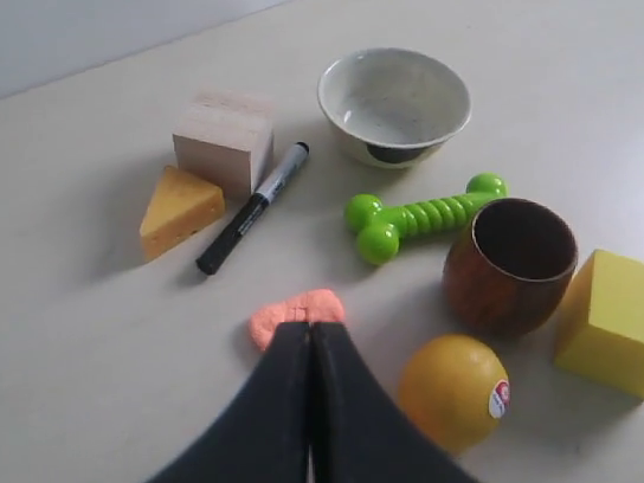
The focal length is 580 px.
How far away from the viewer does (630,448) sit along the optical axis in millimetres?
361

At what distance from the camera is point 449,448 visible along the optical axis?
329mm

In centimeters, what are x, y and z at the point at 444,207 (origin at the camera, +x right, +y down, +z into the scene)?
(9.3, -2.6, 44.2)

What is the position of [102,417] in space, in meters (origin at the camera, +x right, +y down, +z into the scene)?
(-0.131, 0.105, 0.355)

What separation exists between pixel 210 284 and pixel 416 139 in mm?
218

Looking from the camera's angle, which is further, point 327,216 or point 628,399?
point 327,216

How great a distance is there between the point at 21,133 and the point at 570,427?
47.3cm

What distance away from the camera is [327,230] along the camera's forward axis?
1.479ft

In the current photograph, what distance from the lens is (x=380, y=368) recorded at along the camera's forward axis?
38.3cm

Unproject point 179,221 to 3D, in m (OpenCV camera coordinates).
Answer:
(-0.104, -0.014, 0.424)

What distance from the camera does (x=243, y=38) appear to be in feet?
1.957

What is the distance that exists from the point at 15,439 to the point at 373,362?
0.714 feet

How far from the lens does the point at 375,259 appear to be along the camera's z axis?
16.54 inches

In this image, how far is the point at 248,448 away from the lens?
0.242 feet

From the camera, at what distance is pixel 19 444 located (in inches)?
13.49

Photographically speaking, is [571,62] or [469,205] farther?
[571,62]

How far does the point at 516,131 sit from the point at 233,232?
0.278 m

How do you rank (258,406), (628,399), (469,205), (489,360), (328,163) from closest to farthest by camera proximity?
(258,406) < (489,360) < (628,399) < (469,205) < (328,163)

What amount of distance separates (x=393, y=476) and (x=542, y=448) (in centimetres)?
32.8

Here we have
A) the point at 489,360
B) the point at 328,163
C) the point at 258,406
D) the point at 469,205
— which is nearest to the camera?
the point at 258,406

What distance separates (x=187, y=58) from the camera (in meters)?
0.570

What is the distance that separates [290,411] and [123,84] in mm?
520

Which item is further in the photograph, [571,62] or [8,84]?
[571,62]
